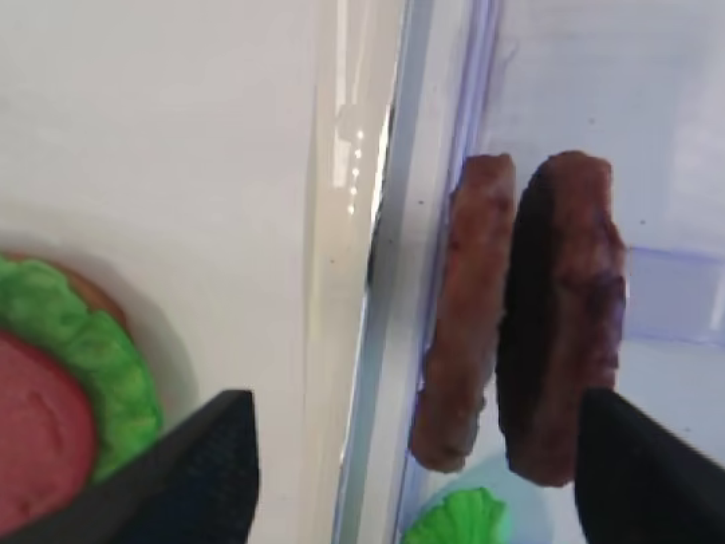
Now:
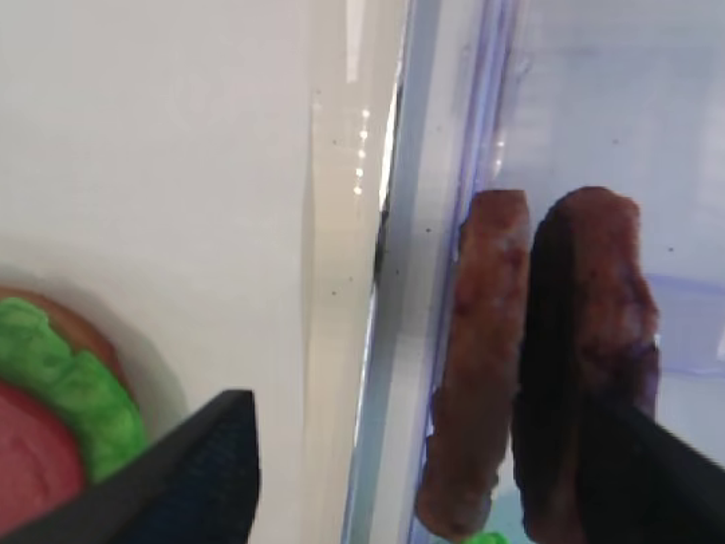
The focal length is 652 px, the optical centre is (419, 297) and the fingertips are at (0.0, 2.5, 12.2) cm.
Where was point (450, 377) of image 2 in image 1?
[443, 308]
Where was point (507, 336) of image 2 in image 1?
[494, 268]
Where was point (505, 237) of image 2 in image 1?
[494, 186]
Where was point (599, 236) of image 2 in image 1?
[576, 188]
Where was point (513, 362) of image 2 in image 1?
[499, 290]
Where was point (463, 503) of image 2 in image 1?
[454, 422]
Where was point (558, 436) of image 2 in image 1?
[538, 364]
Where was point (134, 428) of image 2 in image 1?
[145, 385]
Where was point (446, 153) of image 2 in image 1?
[439, 130]
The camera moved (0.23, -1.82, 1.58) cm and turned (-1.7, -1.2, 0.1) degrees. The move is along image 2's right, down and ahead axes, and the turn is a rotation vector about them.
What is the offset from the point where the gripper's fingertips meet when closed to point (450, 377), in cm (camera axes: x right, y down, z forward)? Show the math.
Same point in image 1: (443, 308)
Lens distortion: small
Without the rotation = (443, 308) rotated by (1.7, 1.2, -0.1) degrees = (457, 289)
Parallax in y = 289 - 377 = -88 px
Pixels from centre = 289 - 297 = -8 px
Depth = (focal length * move down - pixels from centre * move ahead) / parallax = (652 * (-1.82) - (-8) * 1.58) / (-88) = (-1186.64 - (-12.64)) / (-88) = -1174 / (-88) = 13.3 cm
Right of the camera = (x - centre x) * depth / focal length = (450 - 419) * 13.3 / 652 = 0.6 cm
Down from the camera = (y - centre y) * depth / focal length = (377 - 297) * 13.3 / 652 = 1.6 cm
From the fingertips = (right, down, depth) - fingertips = (0.6, 1.6, 13.3) - (0.0, 2.5, 12.2) = (0.6, -0.9, 1.1) cm
Would the fingertips close on that exact spot? maybe
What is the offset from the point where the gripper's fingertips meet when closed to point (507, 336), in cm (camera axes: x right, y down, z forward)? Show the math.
Same point in image 1: (494, 268)
Lens distortion: small
Without the rotation = (494, 268) rotated by (1.7, 1.2, -0.1) degrees = (508, 248)
Parallax in y = 248 - 336 = -88 px
Pixels from centre = 248 - 297 = -49 px
Depth = (focal length * move down - pixels from centre * move ahead) / parallax = (652 * (-1.82) - (-49) * 1.58) / (-88) = (-1186.64 - (-77.42)) / (-88) = -1109.22 / (-88) = 12.6 cm
Right of the camera = (x - centre x) * depth / focal length = (507 - 419) * 12.6 / 652 = 1.7 cm
Down from the camera = (y - centre y) * depth / focal length = (336 - 297) * 12.6 / 652 = 0.8 cm
From the fingertips = (right, down, depth) - fingertips = (1.7, 0.8, 12.6) - (0.0, 2.5, 12.2) = (1.7, -1.7, 0.4) cm
Would the fingertips close on that exact spot? maybe
